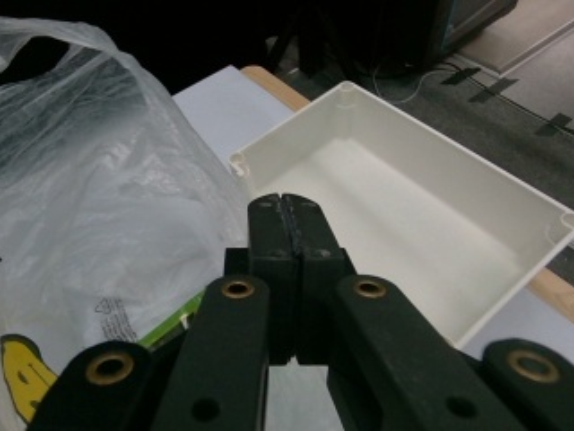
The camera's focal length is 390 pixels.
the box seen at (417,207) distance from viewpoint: 47.6 centimeters
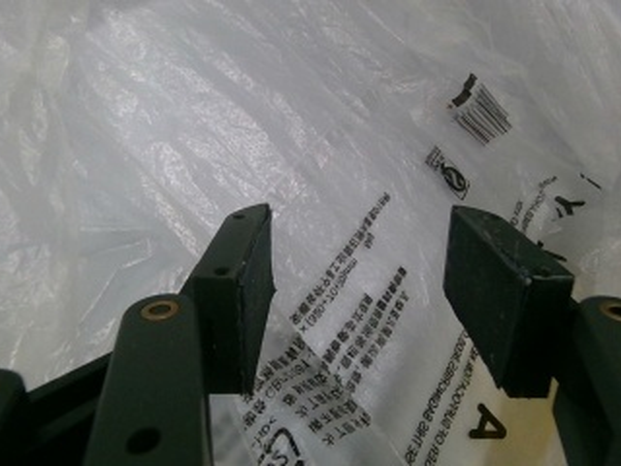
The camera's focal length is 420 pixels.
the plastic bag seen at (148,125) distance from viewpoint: 12.5 centimeters
